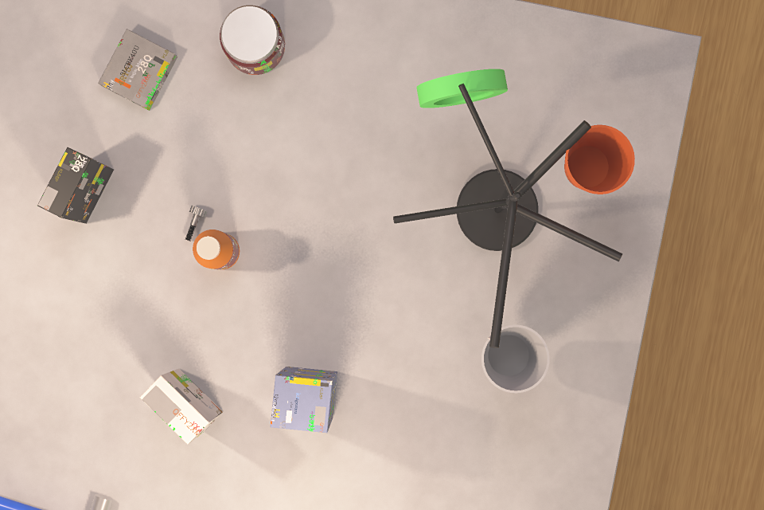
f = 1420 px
Looking through the camera, the cup seen at (516, 359) is about 1.91 metres away.
The distance from the camera to the bolt seen at (195, 220) comes out to 1.99 metres.
The real-world distance between the box seen at (75, 186) and the cup seen at (516, 359) is approximately 0.62 metres.
The z-distance from the camera to the box seen at (75, 186) is 1.85 metres.
By my estimate, point (234, 254) is 1.94 metres from the camera.
In this image, point (682, 181) is behind point (60, 314) by roughly 0.67 metres.
The distance from the camera to point (348, 260) is 2.00 metres.
Seen from the camera, point (32, 330) lies at a depth of 2.00 metres.
